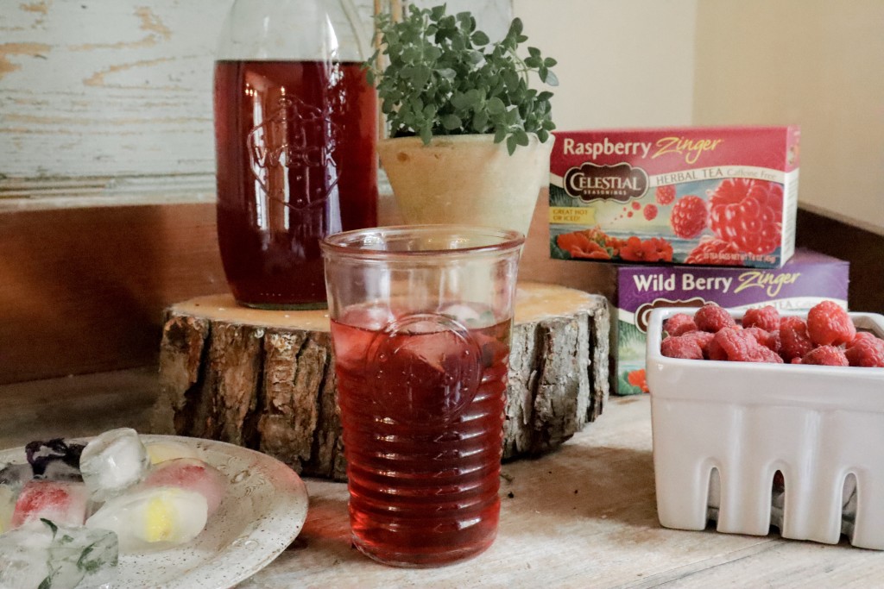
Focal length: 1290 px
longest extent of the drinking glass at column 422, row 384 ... 14.8 centimetres
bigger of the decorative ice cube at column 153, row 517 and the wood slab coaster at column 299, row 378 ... The wood slab coaster
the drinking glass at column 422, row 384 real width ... 7.3 centimetres
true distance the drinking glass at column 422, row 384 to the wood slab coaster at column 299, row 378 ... 11.8 centimetres
